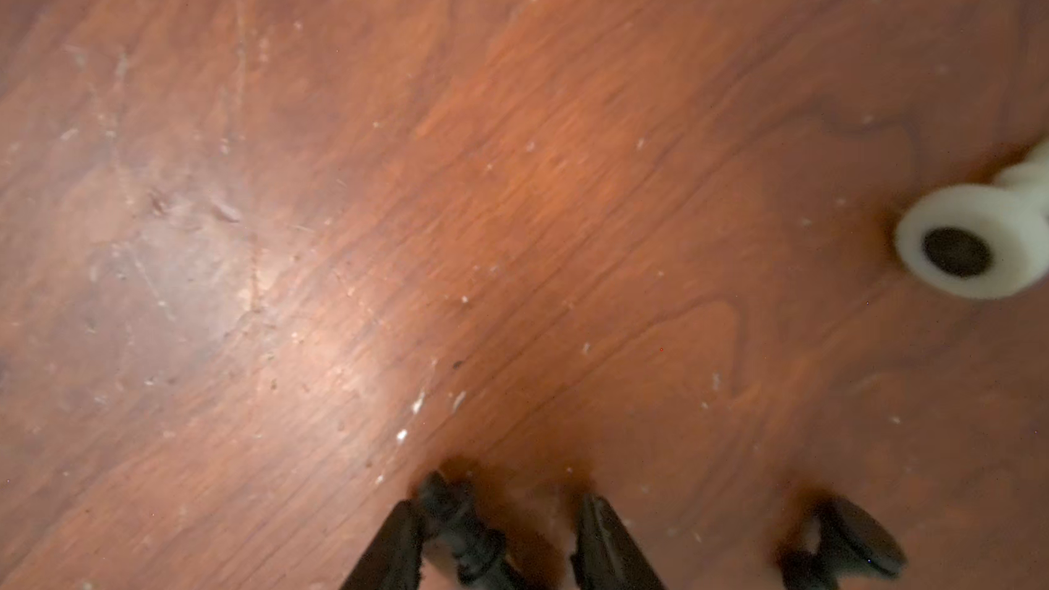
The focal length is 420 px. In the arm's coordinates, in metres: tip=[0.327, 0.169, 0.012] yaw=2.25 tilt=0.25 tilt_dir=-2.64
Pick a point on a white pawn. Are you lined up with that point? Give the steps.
White pawn: at (976, 235)
Going straight down, the gripper lands at: (508, 527)
Gap right in the picture ≈ 0.083 m
Gap up in the picture ≈ 0.064 m
Picture right, in the arm's axes = (cos(yaw), sin(yaw)) = (cos(2.25), sin(2.25)) = (-0.628, 0.778)
Picture up, in the arm's axes = (-sin(yaw), cos(yaw)) = (-0.778, -0.628)
Move = gap right × picture right + gap up × picture up = 0.083 × (-0.628, 0.778) + 0.064 × (-0.778, -0.628) = (-0.102, 0.024) m
Target = tip + move = (0.327, 0.169) + (-0.102, 0.024) = (0.225, 0.193) m
Length of the move = √((-0.102)² + 0.024²) = 0.105 m
Lined up (within 0.02 m)? 0.105 ≥ 0.02, so no
